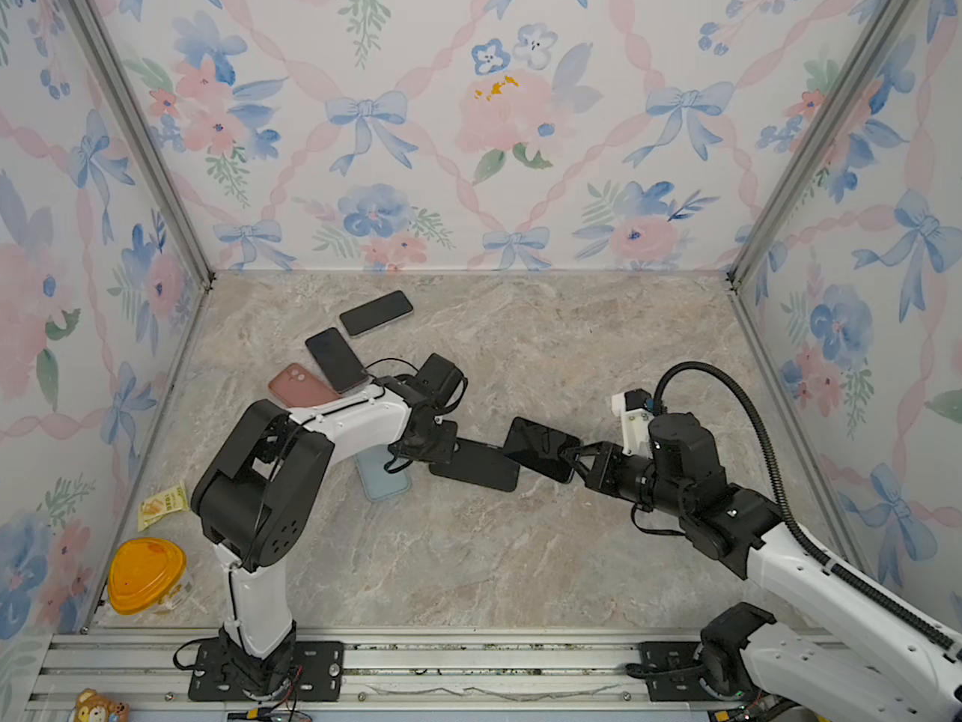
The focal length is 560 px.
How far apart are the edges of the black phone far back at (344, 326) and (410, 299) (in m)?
0.15
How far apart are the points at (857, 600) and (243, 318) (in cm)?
105.6
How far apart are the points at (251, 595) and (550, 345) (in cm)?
73.1
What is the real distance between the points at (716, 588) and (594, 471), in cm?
30.7
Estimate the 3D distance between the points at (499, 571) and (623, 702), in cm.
22.6
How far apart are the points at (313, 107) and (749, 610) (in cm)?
99.3
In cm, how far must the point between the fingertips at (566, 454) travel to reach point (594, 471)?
9.5
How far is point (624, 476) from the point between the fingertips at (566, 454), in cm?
11.8
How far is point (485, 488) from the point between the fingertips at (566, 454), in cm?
17.6
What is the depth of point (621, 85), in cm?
94.7
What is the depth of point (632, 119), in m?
0.99
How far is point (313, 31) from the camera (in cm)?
87.9
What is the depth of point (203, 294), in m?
1.26
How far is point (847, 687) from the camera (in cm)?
54.1
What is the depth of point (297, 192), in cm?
110.5
